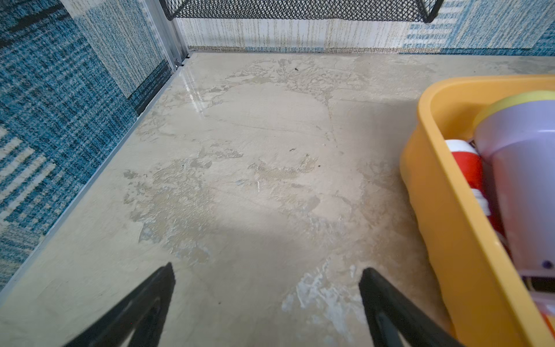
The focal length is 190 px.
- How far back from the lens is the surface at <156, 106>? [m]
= 0.284
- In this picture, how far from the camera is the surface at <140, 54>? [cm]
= 33.7
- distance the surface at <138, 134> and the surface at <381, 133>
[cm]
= 30.3
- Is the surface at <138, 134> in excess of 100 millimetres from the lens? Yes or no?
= yes
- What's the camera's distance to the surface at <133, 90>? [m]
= 0.331
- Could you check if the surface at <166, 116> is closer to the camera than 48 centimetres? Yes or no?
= yes
